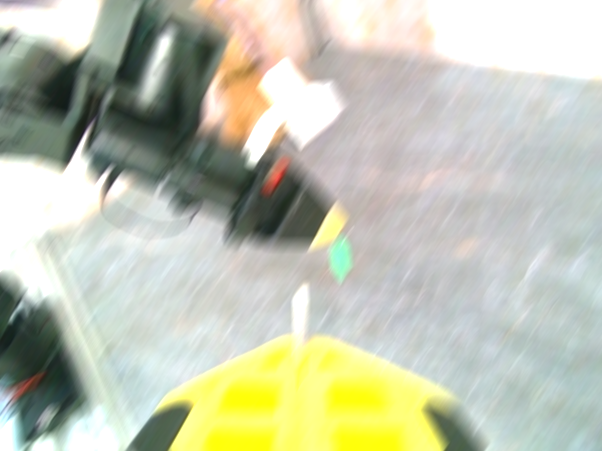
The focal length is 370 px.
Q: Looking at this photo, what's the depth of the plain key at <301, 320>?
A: Maybe 3.6 inches.
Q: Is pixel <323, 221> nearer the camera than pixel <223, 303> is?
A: Yes
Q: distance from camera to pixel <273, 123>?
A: Estimated at 10.6 inches.
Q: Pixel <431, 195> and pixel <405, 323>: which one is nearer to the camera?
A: That's pixel <405, 323>.
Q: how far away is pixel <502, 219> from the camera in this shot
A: 15.4 inches.
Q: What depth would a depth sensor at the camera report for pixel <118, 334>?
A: I'd say 17.5 inches.
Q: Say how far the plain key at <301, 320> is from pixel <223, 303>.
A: They're about 14.1 inches apart.
